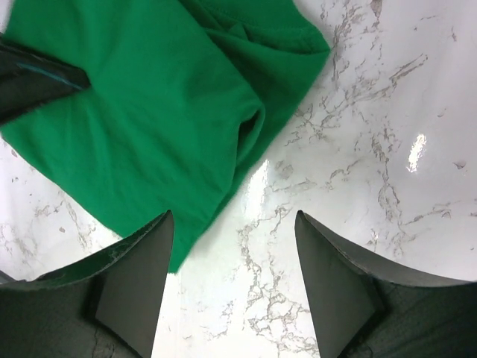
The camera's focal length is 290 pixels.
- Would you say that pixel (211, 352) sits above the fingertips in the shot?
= no
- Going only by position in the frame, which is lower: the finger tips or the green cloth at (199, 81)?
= the finger tips
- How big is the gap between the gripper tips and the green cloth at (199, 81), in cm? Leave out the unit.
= 8.3
